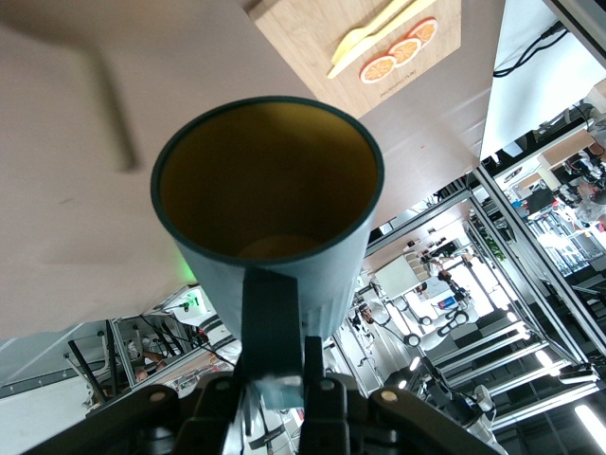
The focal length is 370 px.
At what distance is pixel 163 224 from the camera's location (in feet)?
0.39

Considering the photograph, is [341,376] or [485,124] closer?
[341,376]

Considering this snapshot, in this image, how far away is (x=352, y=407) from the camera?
4.46 inches

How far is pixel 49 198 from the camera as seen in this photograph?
19.38 inches

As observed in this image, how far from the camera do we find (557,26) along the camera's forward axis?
2.461 feet

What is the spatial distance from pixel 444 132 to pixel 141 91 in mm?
826

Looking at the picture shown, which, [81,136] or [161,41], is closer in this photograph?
[161,41]

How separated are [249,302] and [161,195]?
0.172ft

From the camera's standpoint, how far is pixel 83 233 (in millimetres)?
603

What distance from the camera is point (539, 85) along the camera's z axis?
1038mm

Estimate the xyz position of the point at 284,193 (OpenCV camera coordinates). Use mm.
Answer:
(-11, -19, 186)

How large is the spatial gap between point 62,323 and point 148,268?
0.28 m

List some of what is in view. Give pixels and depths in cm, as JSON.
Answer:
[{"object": "handle", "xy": [273, 318], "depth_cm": 10.9}, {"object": "cup", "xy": [270, 199], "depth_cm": 18.9}]

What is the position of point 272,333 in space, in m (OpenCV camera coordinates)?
(-0.010, 0.030, 0.108)

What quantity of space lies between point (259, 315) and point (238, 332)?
6.1 cm

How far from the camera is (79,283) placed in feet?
2.47

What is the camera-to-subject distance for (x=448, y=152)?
1.18 metres

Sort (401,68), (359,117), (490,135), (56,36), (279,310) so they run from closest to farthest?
(279,310) → (56,36) → (401,68) → (359,117) → (490,135)
